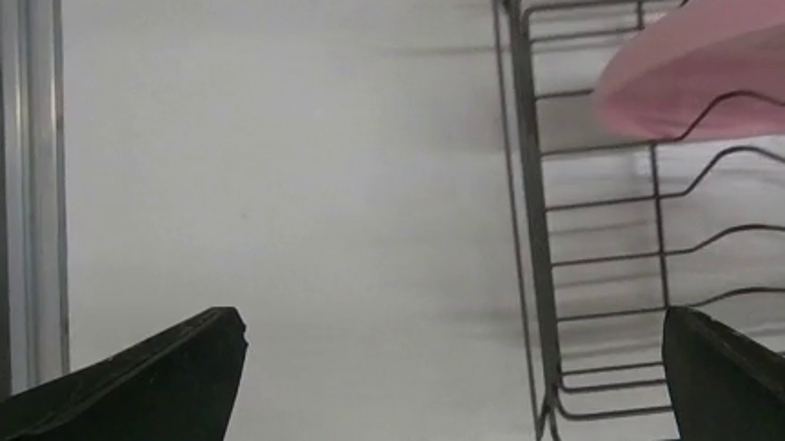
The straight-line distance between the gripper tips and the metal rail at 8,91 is 39.8 cm.
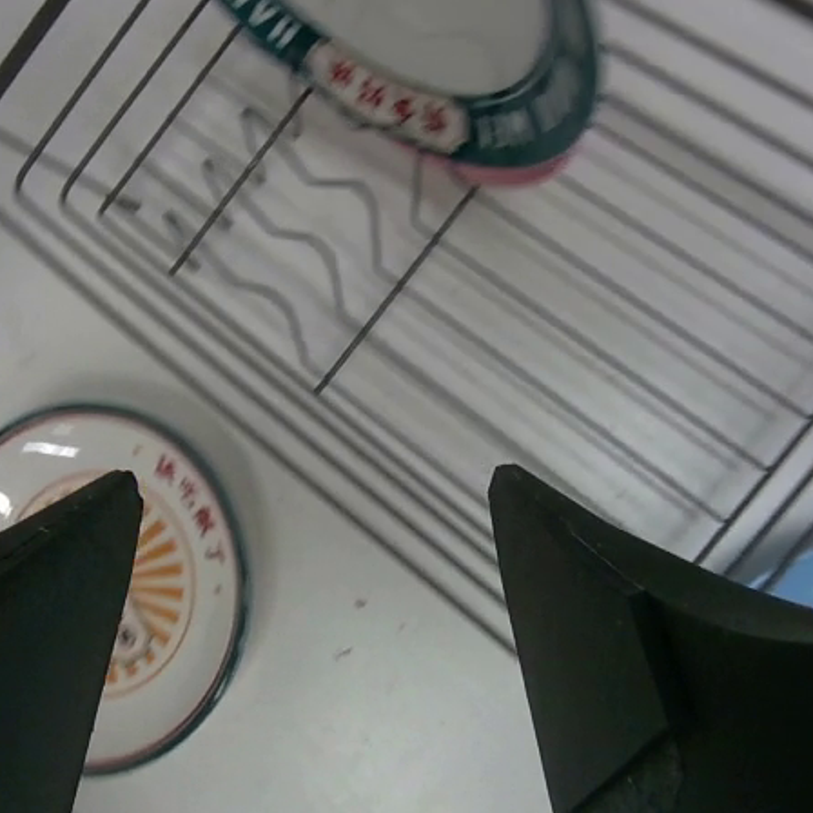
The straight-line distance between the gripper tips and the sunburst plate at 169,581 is 27.2 cm.
